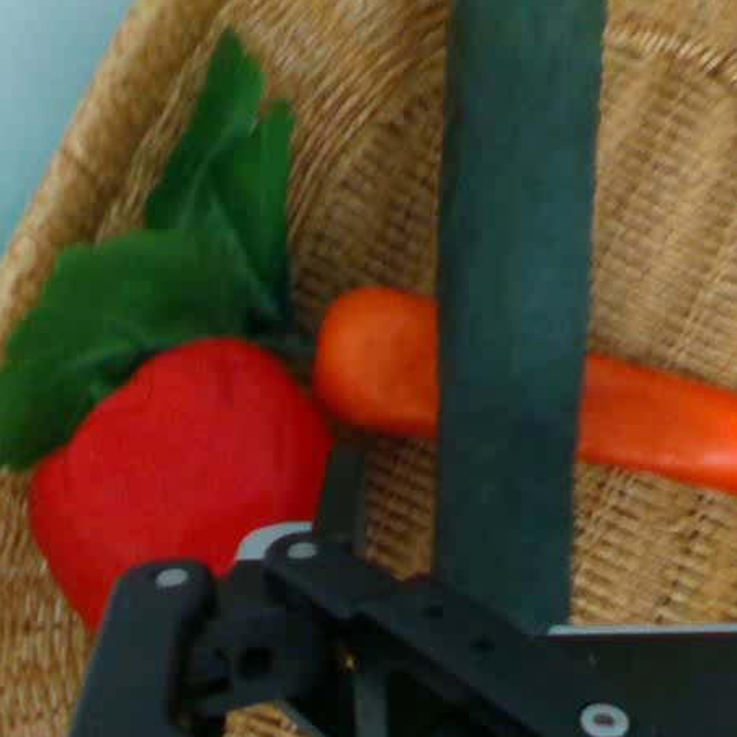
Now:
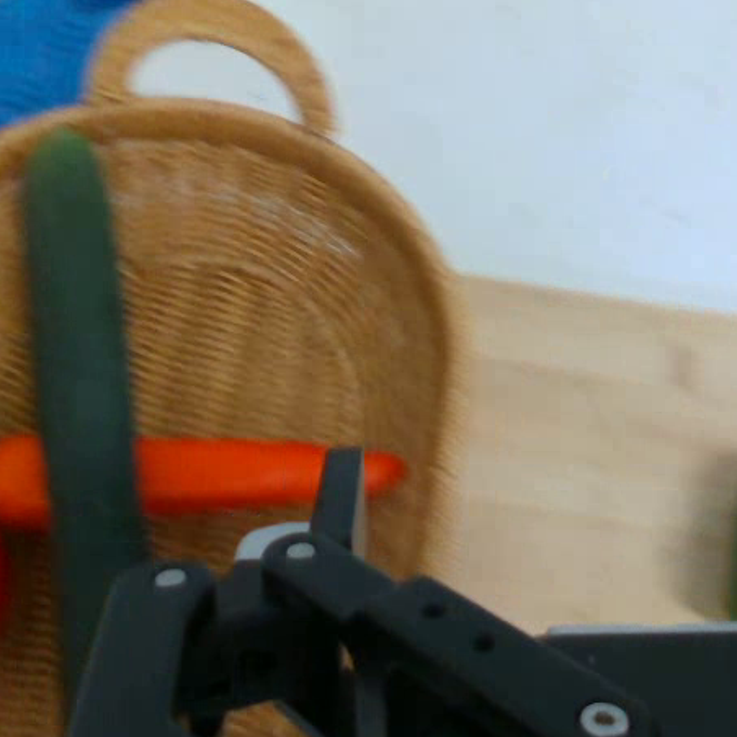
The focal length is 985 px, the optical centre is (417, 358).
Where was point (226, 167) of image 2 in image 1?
out of view
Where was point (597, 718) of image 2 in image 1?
on the gripper
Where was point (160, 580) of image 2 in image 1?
on the gripper
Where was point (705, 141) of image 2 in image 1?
out of view
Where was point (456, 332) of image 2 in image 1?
out of view
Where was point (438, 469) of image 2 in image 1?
out of view
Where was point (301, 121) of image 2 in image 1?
out of view
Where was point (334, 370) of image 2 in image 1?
out of view
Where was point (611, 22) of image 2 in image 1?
out of view
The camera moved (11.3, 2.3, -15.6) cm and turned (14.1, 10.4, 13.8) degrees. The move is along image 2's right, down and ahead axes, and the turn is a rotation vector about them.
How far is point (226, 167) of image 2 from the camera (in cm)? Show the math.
In image 1: out of view, so can't triangulate
Depth by eye ≈ 46.6 cm
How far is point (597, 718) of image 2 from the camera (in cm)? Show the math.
In image 1: it moves with the camera, so can't triangulate
Depth by eye ≈ 9.6 cm
